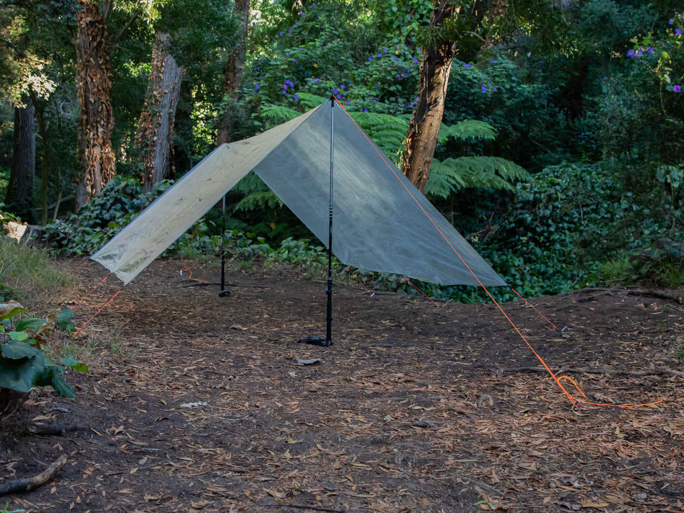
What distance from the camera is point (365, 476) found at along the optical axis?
8.33 ft

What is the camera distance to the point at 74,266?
287 inches

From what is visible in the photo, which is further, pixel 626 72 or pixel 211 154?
pixel 626 72

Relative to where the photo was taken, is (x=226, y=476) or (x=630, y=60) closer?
(x=226, y=476)

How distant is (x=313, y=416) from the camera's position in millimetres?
3253

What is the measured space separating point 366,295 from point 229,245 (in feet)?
8.55

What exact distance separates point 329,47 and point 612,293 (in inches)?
297

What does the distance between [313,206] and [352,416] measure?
112 inches

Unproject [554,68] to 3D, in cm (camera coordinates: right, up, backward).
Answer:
(419, 371, -1188)

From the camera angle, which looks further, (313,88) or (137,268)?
(313,88)

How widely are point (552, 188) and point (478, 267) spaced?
197 inches

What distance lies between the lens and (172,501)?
225 cm

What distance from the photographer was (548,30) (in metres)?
6.02

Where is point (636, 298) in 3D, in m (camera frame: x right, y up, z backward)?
(2.78, -0.39, -5.71)

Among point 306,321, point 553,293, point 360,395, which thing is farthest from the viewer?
point 553,293

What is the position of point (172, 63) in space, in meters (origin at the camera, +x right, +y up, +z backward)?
(-3.32, 3.78, -11.65)

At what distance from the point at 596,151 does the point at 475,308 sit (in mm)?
6340

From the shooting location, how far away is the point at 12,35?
1045cm

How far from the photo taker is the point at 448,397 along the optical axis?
11.8ft

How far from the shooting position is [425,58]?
7114 millimetres

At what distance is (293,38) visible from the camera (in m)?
13.4

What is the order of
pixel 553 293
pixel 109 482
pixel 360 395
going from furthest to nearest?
pixel 553 293, pixel 360 395, pixel 109 482

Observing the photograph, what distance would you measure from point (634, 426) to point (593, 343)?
1.67 metres
